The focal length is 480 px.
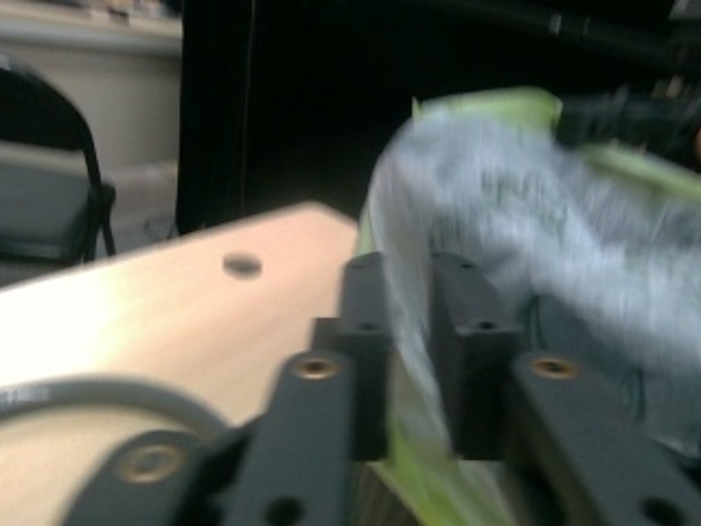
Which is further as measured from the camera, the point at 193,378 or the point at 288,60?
the point at 288,60

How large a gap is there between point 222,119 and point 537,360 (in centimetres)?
163.8

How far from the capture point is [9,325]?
418 mm

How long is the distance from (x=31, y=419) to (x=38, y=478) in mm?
52

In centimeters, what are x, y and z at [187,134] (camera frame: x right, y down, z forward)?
(-51.5, -40.5, 150.5)

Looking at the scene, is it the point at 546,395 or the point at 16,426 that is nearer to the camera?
the point at 546,395

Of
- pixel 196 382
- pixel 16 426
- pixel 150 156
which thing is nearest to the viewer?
pixel 16 426

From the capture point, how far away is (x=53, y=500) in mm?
299

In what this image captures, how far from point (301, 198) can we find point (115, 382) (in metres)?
1.429

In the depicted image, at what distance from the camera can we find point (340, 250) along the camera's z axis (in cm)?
70.4

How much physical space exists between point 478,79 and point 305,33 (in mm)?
621

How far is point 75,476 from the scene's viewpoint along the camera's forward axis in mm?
316

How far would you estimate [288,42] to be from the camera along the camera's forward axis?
1584 mm

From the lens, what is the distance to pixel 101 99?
152.8cm

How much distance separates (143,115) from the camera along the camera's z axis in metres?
1.671

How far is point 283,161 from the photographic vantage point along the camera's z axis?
1.736 m

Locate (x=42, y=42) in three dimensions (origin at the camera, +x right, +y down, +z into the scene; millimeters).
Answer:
(-850, -609, 1316)
